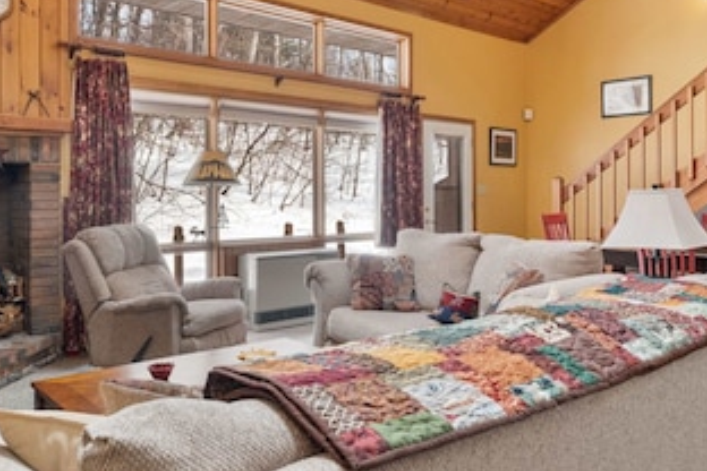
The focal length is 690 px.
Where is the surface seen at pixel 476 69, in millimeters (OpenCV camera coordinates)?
(1426, -1938, 7862)

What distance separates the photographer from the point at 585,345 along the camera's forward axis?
1276 millimetres

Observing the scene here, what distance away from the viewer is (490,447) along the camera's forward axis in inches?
38.8

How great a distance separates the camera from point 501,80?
8205 millimetres

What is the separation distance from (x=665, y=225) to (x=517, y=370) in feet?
5.02

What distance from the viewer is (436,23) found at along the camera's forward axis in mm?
7382

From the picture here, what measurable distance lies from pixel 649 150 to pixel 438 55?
7.76 ft

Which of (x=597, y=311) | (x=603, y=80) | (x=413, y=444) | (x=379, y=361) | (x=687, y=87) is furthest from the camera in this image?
(x=603, y=80)

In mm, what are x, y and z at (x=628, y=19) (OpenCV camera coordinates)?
(3117, -2464, 7704)

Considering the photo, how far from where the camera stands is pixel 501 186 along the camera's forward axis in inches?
323

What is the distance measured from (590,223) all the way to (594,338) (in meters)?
6.17

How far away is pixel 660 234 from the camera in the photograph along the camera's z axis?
2.39m

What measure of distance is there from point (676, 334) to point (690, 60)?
271 inches

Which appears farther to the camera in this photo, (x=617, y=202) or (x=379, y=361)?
(x=617, y=202)

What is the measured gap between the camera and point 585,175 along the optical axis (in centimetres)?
706

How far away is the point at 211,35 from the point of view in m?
5.51

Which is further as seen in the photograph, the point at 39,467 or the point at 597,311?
the point at 597,311

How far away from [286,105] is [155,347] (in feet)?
9.08

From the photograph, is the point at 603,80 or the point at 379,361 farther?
the point at 603,80

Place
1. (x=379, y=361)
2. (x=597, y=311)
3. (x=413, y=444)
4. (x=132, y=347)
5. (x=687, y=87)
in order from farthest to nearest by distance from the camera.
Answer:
(x=687, y=87) > (x=132, y=347) > (x=597, y=311) > (x=379, y=361) > (x=413, y=444)

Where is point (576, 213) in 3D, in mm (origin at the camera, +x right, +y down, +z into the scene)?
(2339, -241, 7246)

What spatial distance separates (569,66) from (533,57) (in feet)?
1.66

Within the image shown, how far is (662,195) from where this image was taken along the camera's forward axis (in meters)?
2.44
